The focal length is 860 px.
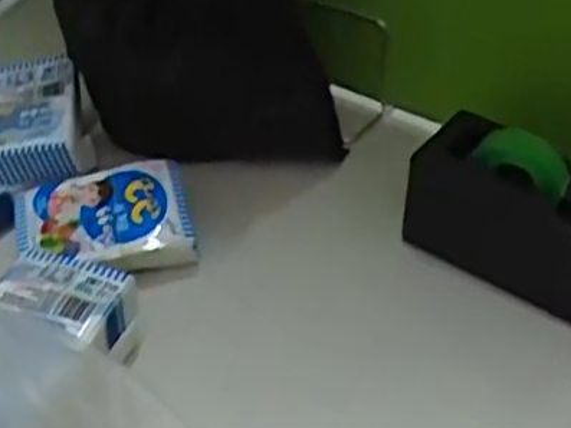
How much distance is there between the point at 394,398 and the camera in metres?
0.540

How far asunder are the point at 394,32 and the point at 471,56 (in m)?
0.076

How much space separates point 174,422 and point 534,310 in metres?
0.220

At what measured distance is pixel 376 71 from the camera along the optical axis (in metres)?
0.655

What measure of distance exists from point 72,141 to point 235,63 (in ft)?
0.387

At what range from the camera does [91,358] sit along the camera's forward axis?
1.315 ft

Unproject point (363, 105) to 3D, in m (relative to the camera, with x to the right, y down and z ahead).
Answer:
(0.058, -0.081, 0.645)

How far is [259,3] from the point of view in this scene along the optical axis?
0.529m

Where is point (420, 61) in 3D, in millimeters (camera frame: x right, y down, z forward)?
(90, -103, 581)

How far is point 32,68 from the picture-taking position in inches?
23.82

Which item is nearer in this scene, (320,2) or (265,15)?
(265,15)

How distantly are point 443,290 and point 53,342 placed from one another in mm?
241

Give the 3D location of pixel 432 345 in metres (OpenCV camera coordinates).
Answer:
(0.087, 0.078, 0.518)

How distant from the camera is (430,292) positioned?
529 millimetres

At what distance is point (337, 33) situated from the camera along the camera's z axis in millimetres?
643

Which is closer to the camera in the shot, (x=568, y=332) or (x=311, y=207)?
(x=568, y=332)

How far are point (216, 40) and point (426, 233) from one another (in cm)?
18.1

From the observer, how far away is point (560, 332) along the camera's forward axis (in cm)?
48.9

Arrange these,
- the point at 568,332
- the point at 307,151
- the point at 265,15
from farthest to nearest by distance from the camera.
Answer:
the point at 307,151 → the point at 265,15 → the point at 568,332

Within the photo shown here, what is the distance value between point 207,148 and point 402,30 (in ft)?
0.508

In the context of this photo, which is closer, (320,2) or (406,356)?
(406,356)

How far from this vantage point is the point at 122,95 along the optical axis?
55.8 centimetres

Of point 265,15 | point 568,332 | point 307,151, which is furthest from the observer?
point 307,151
